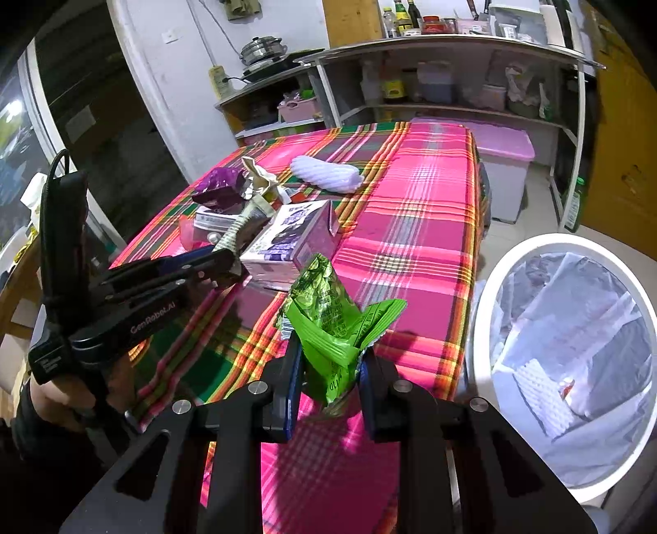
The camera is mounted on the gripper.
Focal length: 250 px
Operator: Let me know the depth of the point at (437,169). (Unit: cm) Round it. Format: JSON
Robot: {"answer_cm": 26}
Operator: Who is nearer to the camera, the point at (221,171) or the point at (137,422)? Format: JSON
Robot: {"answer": "point at (137,422)"}
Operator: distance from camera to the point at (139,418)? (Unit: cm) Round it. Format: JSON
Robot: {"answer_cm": 14}
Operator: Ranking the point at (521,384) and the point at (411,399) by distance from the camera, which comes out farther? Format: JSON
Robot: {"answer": "point at (521,384)"}
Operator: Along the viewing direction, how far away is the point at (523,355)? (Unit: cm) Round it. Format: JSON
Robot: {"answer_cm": 24}
